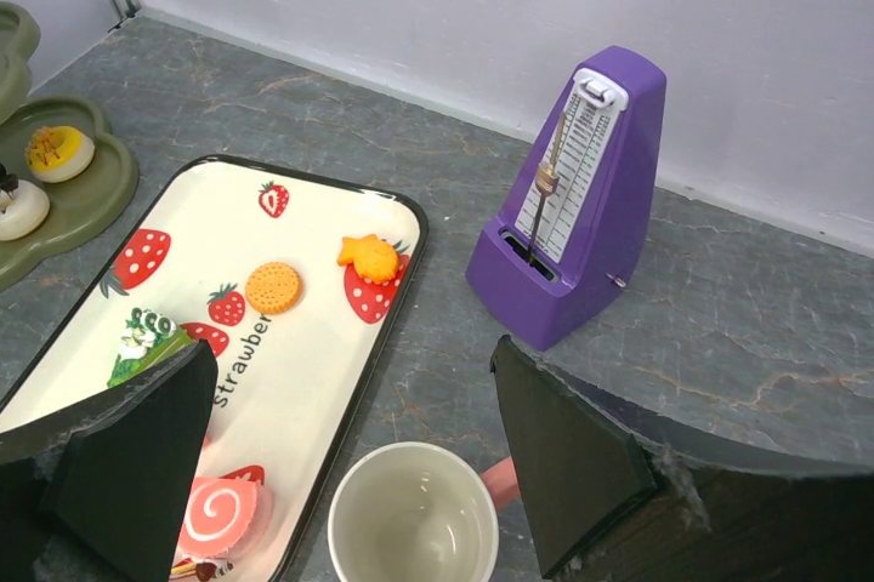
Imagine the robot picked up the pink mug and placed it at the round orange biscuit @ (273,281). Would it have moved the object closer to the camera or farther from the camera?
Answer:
farther
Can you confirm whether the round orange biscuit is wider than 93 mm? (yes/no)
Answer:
No
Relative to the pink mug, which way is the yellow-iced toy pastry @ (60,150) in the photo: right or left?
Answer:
left
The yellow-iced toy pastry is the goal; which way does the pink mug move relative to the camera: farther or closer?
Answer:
farther
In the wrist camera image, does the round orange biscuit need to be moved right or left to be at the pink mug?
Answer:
right
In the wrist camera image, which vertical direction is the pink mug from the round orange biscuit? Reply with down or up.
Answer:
down
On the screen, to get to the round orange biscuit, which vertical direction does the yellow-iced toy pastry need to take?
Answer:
down
